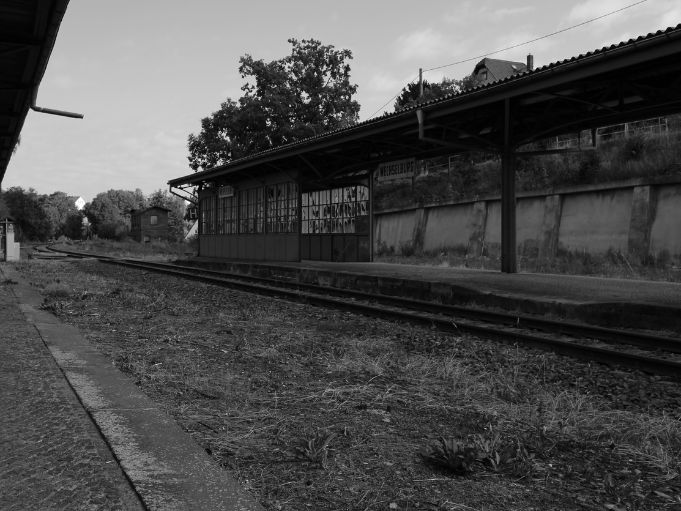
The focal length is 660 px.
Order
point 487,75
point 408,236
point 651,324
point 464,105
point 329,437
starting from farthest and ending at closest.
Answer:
point 487,75
point 408,236
point 464,105
point 651,324
point 329,437

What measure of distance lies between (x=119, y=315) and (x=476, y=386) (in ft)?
20.3

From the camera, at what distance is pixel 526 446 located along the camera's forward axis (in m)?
3.81

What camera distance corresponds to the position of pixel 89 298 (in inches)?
478

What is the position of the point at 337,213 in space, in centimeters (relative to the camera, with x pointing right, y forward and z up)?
(-13, 2402, 154)

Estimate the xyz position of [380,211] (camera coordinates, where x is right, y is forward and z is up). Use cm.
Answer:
(248, 4211, 281)

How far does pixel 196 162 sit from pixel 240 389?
44.2 m

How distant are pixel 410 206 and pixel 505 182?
22.3m

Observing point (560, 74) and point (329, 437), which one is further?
point (560, 74)

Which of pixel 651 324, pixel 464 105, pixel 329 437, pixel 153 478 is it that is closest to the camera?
pixel 153 478

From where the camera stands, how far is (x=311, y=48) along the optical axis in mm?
45461

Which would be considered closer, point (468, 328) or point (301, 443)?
point (301, 443)

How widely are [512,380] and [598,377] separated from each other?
1.03m

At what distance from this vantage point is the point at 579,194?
28.5 metres

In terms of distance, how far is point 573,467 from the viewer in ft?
11.8

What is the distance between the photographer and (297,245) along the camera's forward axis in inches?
953

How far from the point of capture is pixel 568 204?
95.4 feet

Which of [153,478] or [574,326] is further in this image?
[574,326]

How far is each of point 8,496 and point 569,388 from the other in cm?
472

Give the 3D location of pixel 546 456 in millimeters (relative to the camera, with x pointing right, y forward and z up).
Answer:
(1102, 3717, -1085)

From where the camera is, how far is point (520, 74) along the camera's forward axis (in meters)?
13.0

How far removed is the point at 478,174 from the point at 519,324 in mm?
28555

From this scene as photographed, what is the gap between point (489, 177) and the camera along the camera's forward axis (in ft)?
119
